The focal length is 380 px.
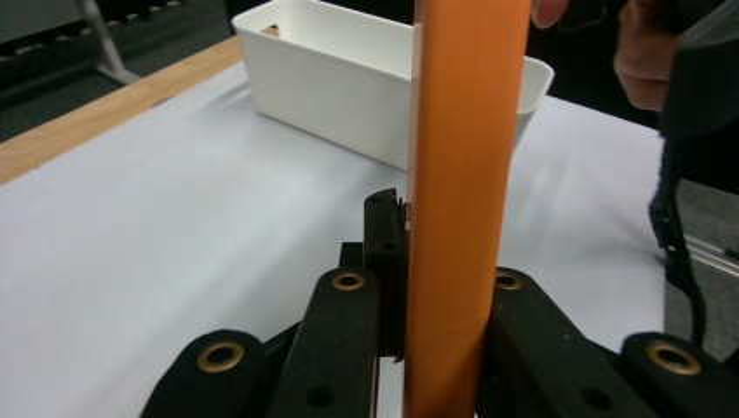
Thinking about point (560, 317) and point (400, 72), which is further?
point (400, 72)

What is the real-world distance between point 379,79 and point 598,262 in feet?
0.739

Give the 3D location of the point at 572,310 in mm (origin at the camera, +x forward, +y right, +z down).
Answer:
(266, 143, 72)

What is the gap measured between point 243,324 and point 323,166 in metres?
0.164

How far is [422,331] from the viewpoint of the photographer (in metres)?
0.066

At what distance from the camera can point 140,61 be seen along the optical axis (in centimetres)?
175.8

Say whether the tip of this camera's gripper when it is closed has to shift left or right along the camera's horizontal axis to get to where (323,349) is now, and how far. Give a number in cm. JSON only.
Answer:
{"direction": "left", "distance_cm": 1.7}

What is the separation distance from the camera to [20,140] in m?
0.389

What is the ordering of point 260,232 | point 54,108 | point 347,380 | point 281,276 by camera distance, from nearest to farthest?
point 347,380, point 281,276, point 260,232, point 54,108

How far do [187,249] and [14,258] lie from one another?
11.8 cm

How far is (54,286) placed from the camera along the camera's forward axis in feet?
0.837

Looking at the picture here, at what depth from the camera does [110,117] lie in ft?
1.397

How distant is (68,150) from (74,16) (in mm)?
1489

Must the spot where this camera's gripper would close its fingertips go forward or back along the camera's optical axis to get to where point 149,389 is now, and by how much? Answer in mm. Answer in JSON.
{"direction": "forward", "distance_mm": 101}

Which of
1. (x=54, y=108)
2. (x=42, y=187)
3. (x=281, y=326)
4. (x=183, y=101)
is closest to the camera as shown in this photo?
(x=281, y=326)

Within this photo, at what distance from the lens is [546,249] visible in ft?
0.990

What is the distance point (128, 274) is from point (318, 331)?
0.260 m

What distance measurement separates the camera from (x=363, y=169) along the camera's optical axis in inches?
13.98

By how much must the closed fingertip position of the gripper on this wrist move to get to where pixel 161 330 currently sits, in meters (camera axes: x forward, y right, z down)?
(0.125, -0.142, 0.069)

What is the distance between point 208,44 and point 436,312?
2.212 m

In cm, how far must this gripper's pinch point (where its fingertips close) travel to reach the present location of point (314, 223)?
20.0

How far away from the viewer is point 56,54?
1.737 meters

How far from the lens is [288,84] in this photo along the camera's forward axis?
351 millimetres

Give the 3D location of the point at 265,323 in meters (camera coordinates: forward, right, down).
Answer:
(0.246, -0.068, 0.074)

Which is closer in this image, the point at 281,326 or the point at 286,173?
the point at 281,326

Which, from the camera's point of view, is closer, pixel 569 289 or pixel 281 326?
pixel 281 326

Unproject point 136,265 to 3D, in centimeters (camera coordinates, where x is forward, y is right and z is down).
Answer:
(27.0, -16.7, 4.0)
